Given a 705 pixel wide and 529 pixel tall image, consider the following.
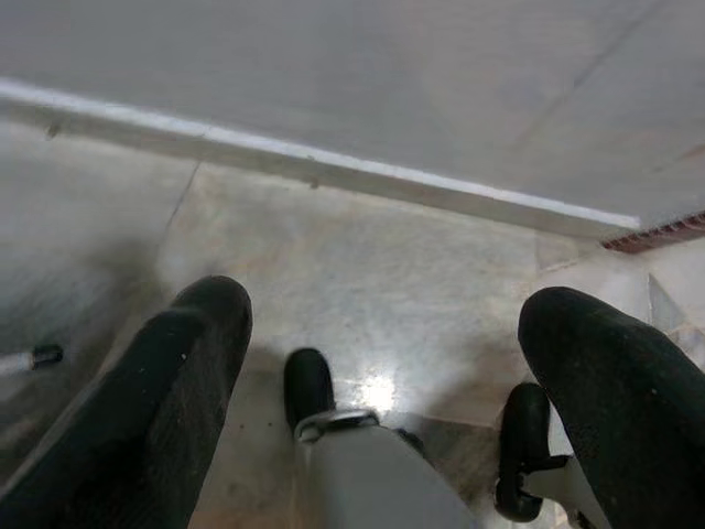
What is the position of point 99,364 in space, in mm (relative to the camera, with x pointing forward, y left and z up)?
(636, 366, -146)

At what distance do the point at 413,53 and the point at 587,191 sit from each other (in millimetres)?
352

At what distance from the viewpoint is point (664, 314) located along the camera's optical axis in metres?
0.77

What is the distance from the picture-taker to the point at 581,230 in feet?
2.37

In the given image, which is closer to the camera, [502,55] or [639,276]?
[502,55]

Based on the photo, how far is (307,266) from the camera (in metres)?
0.68

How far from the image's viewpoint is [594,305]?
0.09 m

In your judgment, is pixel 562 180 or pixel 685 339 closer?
pixel 562 180

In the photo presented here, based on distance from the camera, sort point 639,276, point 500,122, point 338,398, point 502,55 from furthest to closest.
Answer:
point 639,276 > point 338,398 > point 500,122 > point 502,55

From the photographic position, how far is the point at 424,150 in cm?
56.3

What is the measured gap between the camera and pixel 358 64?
0.42 metres

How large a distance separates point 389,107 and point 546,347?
0.43 metres

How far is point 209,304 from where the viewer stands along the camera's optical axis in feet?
0.27

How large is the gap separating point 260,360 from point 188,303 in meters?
0.60

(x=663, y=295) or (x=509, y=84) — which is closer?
(x=509, y=84)

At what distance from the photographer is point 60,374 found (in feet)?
2.06

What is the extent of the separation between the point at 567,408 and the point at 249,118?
53.8 cm

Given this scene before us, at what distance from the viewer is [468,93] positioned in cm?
43.7

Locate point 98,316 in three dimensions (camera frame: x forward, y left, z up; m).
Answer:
(0.640, 0.369, -0.078)

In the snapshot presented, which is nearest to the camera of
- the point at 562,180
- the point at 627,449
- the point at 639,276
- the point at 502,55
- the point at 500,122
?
the point at 627,449

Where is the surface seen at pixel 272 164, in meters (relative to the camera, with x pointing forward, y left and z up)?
(0.649, 0.120, 0.141)

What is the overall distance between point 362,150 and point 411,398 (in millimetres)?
374

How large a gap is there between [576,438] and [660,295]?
84.0 cm
